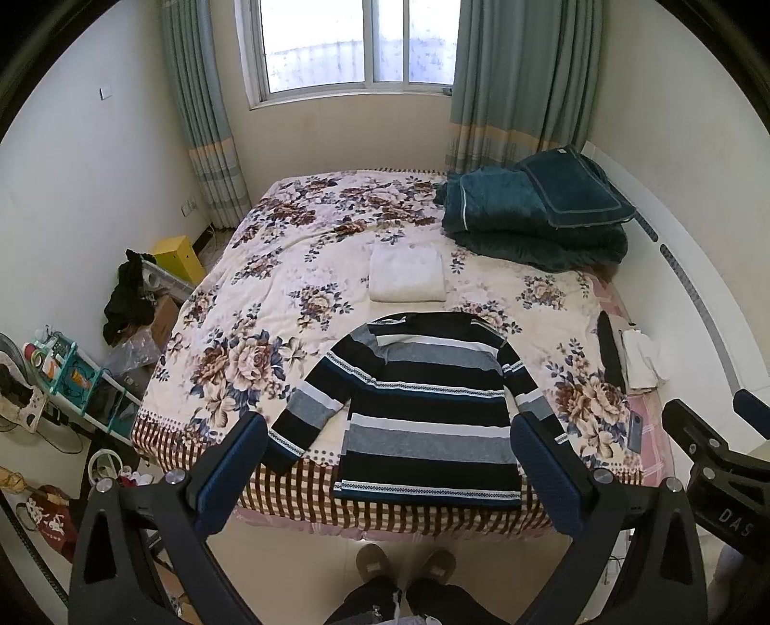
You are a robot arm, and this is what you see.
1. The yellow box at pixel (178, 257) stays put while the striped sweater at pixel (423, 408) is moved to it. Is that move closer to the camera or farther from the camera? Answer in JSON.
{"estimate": "farther"}
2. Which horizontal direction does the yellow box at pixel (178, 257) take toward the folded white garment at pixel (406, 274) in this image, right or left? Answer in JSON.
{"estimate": "right"}
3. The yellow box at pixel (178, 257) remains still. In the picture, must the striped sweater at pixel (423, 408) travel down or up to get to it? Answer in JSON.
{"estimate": "up"}
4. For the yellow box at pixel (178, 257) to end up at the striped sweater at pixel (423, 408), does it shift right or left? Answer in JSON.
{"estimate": "right"}
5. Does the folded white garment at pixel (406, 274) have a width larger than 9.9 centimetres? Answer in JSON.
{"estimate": true}
